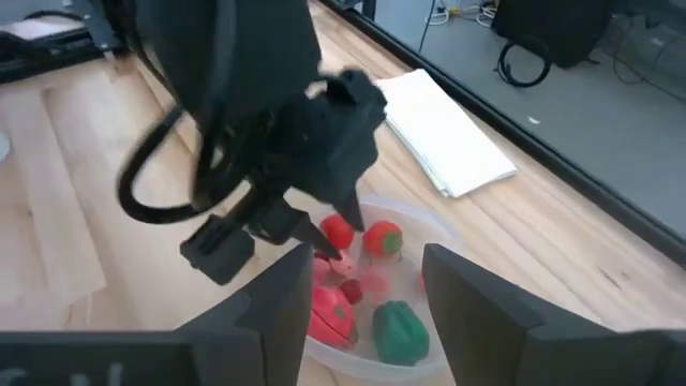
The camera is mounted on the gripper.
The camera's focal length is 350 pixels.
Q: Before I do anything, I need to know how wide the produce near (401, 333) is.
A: Somewhere near 4.7 cm.
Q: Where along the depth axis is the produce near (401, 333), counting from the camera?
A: Maybe 28.6 cm.
